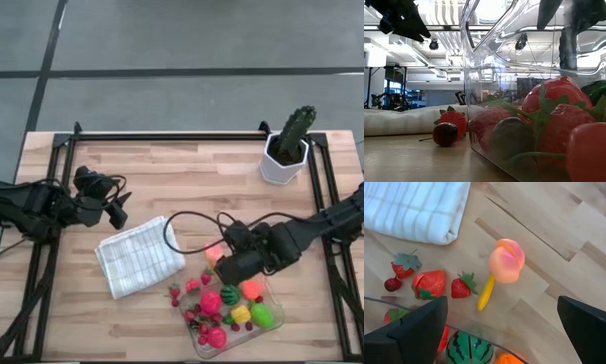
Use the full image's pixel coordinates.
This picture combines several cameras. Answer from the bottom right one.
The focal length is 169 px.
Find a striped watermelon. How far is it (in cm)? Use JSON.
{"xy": [469, 350], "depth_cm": 20.1}
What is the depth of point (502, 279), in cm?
23.3
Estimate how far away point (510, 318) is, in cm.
25.8
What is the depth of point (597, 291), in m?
0.245
